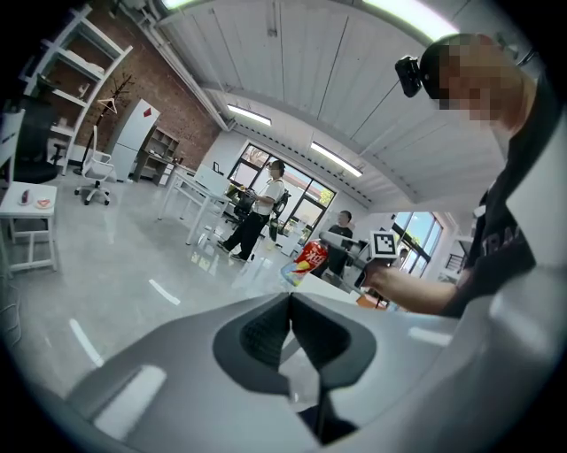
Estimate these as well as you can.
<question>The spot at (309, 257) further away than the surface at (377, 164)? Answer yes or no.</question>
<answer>no</answer>
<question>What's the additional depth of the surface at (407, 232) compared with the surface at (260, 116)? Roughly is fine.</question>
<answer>7 feet</answer>
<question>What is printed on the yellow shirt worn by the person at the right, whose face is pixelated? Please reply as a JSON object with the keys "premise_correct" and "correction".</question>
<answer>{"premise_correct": false, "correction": "The shirt worn by that person is black or very dark, not yellow."}</answer>
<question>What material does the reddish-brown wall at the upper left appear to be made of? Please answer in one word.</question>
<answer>Brick</answer>
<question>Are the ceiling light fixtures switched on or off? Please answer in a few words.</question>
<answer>Switched on</answer>
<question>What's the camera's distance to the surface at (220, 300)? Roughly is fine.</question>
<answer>4 feet</answer>
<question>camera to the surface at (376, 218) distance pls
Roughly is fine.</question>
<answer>14 feet</answer>
